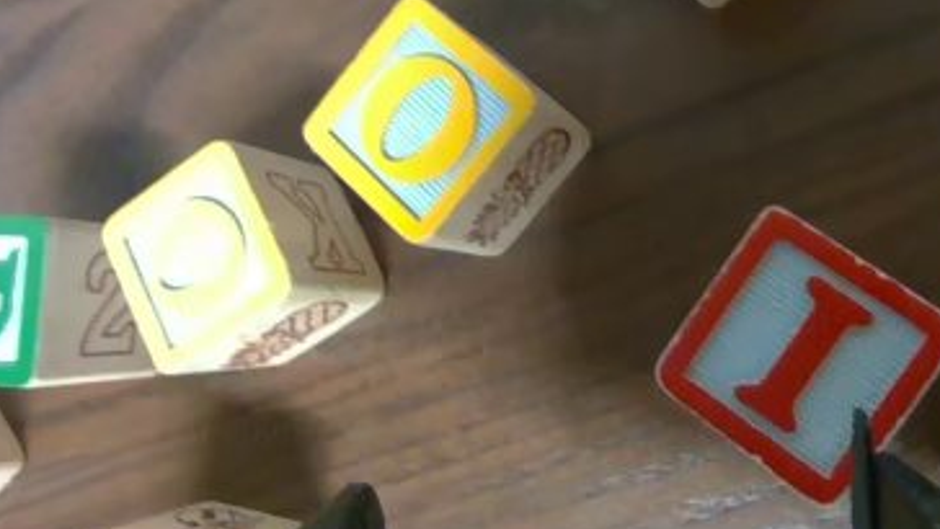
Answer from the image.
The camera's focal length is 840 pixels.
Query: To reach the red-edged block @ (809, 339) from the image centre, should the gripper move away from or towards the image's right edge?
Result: towards
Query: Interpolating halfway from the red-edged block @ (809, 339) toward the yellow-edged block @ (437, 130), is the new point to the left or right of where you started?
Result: left
